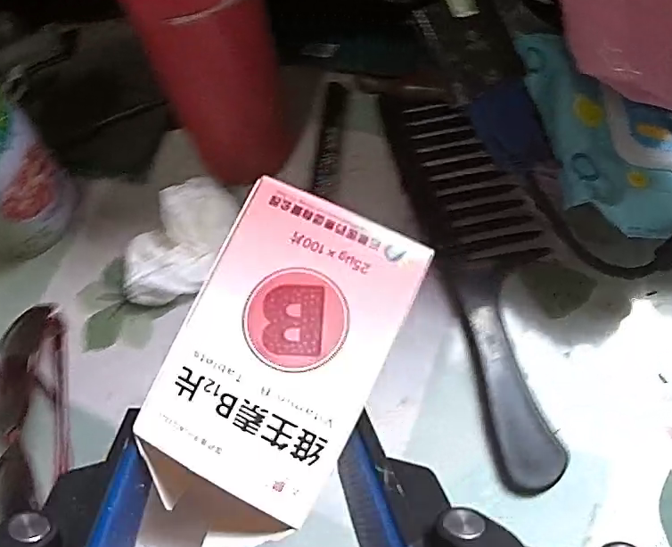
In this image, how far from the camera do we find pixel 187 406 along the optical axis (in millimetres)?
95

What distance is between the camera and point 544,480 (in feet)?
0.721

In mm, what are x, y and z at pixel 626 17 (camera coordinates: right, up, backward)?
(114, 96, -173)

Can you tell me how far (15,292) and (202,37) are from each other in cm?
18.7

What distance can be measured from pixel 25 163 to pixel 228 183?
0.111 meters

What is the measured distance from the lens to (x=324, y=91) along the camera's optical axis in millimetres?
326

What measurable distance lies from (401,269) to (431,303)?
0.168m

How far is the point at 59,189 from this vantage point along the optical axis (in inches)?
10.99

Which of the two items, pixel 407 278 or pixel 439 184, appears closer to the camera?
pixel 407 278

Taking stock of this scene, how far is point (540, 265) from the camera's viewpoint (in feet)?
0.888

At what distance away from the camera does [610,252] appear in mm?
270

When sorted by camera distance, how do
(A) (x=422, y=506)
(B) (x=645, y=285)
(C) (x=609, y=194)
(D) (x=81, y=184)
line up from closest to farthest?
(A) (x=422, y=506)
(C) (x=609, y=194)
(B) (x=645, y=285)
(D) (x=81, y=184)

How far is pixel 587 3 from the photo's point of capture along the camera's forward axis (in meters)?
0.183

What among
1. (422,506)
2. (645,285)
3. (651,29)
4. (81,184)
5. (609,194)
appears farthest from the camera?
(81,184)

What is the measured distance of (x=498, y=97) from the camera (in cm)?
23.3

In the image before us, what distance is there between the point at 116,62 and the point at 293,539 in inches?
12.45

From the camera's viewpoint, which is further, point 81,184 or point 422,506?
point 81,184

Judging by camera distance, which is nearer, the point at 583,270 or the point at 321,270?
the point at 321,270

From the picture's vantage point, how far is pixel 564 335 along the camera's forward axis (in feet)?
0.832

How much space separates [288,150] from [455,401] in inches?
6.25

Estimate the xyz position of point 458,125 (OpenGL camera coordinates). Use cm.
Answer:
(7.3, 8.5, -30.6)

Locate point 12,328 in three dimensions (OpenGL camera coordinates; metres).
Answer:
(-0.179, -0.031, -0.269)

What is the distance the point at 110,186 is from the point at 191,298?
0.314ft
